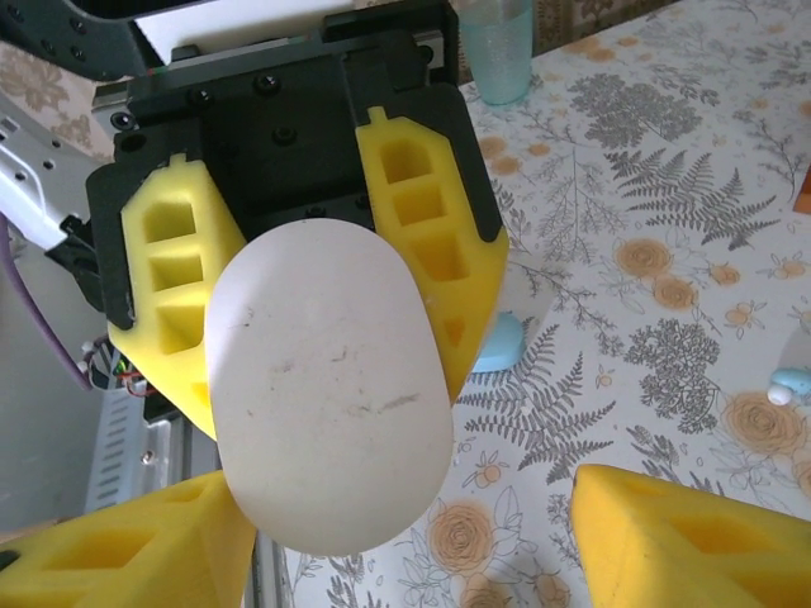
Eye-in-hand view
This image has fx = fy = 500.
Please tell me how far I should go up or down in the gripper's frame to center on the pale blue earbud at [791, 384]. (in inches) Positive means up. -3.8
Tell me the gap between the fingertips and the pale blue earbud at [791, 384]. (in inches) 11.9
